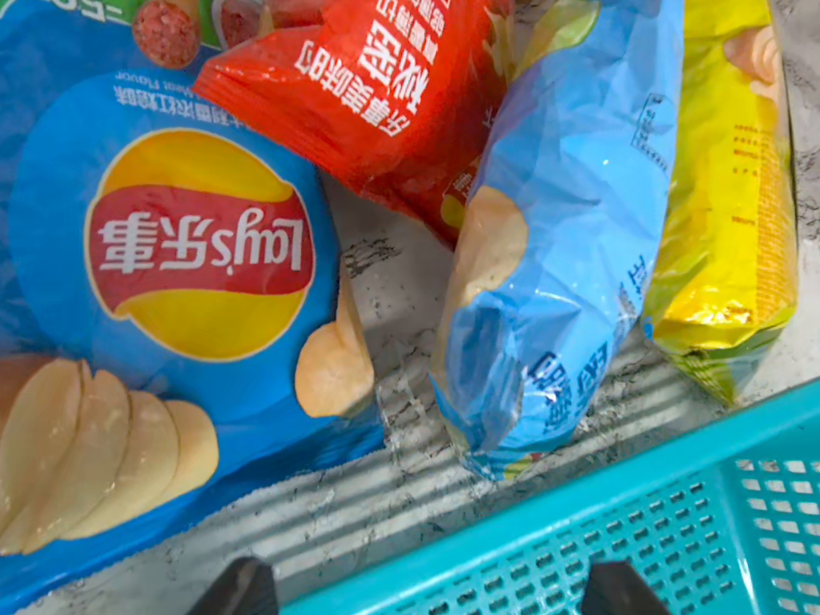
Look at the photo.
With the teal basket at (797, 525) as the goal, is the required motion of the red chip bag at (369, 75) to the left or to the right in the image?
right
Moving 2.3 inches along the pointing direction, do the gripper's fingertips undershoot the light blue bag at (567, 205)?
Yes
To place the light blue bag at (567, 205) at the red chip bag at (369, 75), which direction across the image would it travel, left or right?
left
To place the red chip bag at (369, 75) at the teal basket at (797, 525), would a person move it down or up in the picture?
down
